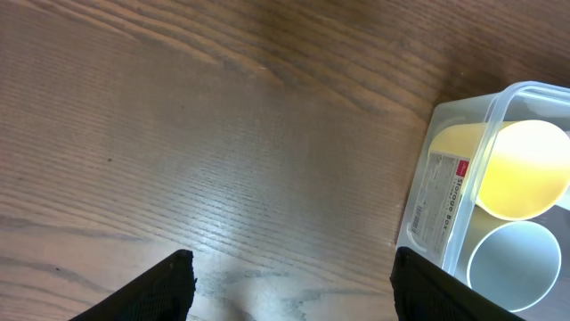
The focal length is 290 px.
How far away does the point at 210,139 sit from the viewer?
27.5cm

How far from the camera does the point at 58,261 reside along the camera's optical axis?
28.1cm

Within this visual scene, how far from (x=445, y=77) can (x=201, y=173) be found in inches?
10.17

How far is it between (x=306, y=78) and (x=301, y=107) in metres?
0.028

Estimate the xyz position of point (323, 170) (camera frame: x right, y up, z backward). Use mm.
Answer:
(36, -10, -290)

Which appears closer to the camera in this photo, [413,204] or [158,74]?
[158,74]

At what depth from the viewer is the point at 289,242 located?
0.983 feet

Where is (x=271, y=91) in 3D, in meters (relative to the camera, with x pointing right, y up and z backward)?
(-0.016, 0.066, -0.273)

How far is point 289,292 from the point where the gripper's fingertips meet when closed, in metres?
0.239

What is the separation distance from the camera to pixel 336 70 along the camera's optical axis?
275 mm

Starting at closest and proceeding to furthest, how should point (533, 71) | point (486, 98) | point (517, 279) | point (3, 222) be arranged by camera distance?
point (486, 98) < point (517, 279) < point (3, 222) < point (533, 71)

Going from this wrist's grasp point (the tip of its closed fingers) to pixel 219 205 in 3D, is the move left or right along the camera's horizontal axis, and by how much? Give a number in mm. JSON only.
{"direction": "left", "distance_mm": 67}

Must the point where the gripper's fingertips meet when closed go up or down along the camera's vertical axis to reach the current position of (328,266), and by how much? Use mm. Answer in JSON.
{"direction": "down", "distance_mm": 78}

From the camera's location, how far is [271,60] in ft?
0.881

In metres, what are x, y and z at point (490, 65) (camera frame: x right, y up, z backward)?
(0.203, 0.096, -0.287)

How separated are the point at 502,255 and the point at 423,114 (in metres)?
0.149

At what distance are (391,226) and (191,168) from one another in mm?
214

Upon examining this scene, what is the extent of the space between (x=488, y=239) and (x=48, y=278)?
0.431m

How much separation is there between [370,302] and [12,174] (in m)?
0.380

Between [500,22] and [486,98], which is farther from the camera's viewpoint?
[500,22]

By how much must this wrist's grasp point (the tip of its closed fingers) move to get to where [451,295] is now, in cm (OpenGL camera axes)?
(3.7, 0.4, 3.3)

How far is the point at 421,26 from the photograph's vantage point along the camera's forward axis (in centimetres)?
27.5

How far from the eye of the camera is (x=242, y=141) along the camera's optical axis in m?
0.278

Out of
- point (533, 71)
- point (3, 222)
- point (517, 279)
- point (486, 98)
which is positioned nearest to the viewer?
point (486, 98)

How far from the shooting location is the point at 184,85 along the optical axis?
0.871 ft

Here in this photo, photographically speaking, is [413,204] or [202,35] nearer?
[202,35]

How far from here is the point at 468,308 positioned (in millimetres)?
57
